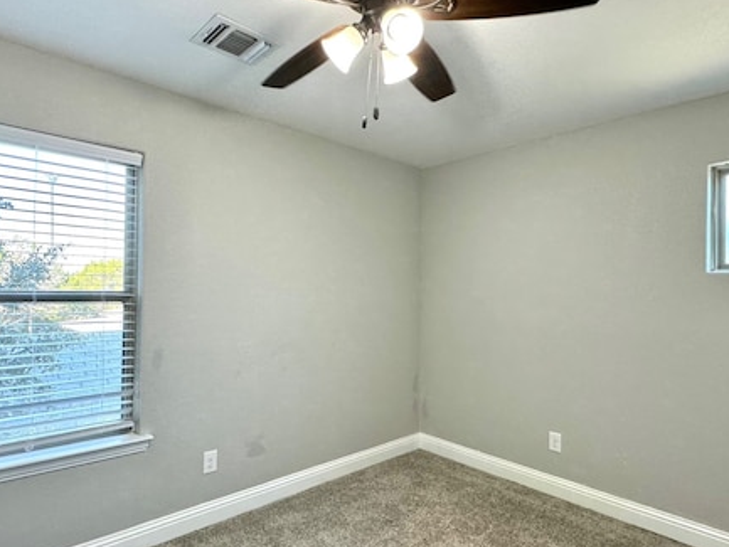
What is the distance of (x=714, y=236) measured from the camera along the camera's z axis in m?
2.45

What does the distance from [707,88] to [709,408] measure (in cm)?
160

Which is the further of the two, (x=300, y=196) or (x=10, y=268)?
(x=300, y=196)

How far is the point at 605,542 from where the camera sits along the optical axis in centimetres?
240

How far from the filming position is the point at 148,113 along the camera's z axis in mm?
2370

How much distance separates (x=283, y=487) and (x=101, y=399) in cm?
121

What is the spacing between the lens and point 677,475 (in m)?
2.47

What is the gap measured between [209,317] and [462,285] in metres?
1.85

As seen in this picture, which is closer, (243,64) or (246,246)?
(243,64)

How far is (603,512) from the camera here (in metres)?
2.71

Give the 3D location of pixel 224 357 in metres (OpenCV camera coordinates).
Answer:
(-0.80, 0.48, 2.63)

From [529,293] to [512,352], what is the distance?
422mm

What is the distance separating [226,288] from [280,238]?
471 mm

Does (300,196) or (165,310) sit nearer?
(165,310)

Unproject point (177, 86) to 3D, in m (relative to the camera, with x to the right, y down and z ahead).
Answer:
(-0.95, -0.95, 2.40)

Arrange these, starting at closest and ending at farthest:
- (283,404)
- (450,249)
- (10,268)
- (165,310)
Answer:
1. (10,268)
2. (165,310)
3. (283,404)
4. (450,249)

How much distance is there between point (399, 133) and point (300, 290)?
120 cm

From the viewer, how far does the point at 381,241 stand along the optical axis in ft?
11.5

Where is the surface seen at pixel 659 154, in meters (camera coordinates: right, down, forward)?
(1.61, -0.65, 2.60)

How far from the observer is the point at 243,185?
2.73 m

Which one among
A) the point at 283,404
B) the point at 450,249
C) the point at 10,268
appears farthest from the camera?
the point at 450,249

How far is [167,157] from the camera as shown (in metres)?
2.43

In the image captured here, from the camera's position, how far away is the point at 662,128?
2597 mm
